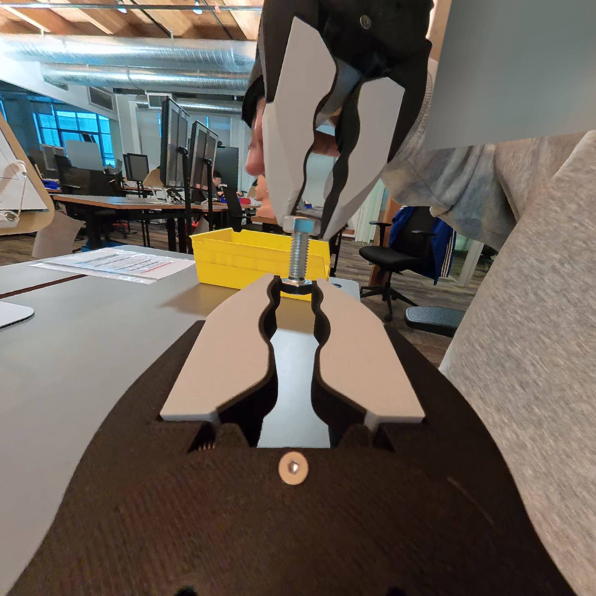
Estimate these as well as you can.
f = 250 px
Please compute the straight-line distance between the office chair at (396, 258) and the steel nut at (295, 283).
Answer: 2.226 metres.
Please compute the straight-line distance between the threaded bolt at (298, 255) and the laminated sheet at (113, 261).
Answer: 0.704 metres.
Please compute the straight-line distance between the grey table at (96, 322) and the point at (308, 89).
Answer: 0.411 metres.
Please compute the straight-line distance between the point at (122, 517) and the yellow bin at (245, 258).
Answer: 0.491 metres.
